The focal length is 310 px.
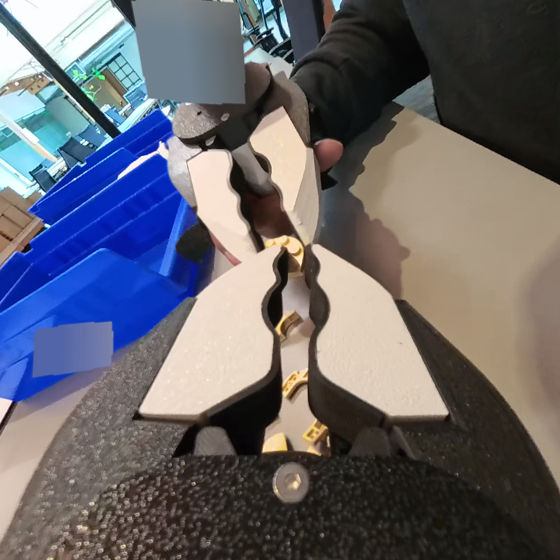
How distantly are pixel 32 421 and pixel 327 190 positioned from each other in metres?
0.400

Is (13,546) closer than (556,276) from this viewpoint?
Yes

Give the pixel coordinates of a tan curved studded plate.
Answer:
(294, 262)

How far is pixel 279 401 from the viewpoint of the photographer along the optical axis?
7.8cm

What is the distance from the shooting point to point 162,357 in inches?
3.02

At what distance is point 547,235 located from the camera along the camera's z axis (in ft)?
0.544

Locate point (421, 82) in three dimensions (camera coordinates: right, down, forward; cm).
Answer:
(17.5, -24.3, 36.0)

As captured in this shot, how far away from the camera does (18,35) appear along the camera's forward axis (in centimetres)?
111.3

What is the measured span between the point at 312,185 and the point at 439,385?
0.376 feet

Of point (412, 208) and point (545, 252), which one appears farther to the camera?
point (412, 208)

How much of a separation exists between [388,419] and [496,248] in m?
0.167

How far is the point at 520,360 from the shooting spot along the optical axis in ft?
0.452

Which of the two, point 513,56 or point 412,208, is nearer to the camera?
point 513,56

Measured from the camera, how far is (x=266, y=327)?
8.4 cm

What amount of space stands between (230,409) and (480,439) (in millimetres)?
50

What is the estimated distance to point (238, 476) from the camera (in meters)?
0.051

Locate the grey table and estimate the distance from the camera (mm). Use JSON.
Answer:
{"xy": [484, 265], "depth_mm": 176}

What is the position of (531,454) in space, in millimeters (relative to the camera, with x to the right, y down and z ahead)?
(47, 32, 55)

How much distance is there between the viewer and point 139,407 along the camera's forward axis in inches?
2.61
